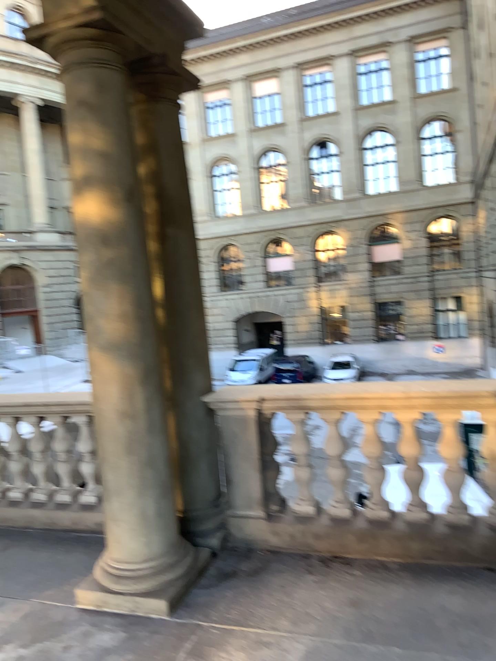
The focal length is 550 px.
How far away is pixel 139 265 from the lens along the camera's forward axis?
3.00 meters

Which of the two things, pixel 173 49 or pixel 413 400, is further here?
pixel 173 49

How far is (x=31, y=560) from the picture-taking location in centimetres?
361

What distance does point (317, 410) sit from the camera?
133 inches

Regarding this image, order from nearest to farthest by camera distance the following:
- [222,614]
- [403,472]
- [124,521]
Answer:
[222,614]
[124,521]
[403,472]

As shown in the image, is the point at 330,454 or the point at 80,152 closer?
the point at 80,152

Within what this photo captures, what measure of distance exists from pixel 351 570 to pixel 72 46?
127 inches

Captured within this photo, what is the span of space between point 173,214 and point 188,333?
779 mm

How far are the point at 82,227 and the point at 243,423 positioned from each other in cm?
152

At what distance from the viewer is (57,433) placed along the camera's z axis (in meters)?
4.09

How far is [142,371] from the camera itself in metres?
2.99

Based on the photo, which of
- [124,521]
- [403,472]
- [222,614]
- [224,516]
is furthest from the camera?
[224,516]

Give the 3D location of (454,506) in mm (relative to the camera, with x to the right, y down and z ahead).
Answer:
(1213, 1068, 3199)

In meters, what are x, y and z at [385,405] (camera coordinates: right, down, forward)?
(0.81, 0.48, 3.20)

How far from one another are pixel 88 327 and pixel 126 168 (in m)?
0.89

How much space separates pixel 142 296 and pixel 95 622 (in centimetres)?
171

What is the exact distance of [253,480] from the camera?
352 cm

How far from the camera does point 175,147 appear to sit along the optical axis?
3615 millimetres

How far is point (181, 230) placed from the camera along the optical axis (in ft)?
11.7

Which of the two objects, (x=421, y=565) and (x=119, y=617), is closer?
(x=119, y=617)

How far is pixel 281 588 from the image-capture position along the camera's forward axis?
298cm

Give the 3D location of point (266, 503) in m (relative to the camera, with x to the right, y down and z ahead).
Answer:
(0.13, 1.18, 3.58)

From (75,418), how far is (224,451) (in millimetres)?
1222
